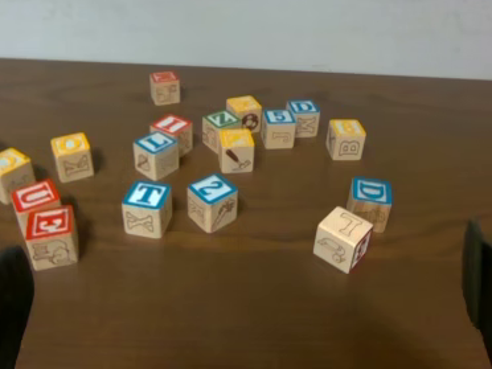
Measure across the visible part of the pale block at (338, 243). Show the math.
Actual span: about 3.9 cm
Opposite edges: (329, 262), (354, 215)
Apparent span = sqrt((354 - 329)^2 + (262 - 215)^2) = 53 px
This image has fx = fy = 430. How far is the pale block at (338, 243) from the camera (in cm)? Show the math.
Distance = focal length * actual span / apparent span = 430 * 3.9 / 53 = 31.6 cm
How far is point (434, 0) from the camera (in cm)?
58.1
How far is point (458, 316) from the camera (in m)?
0.284
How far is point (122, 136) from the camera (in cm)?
45.5
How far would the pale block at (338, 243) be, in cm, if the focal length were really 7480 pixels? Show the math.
Distance = focal length * actual span / apparent span = 7480 * 3.9 / 53 = 550.4 cm
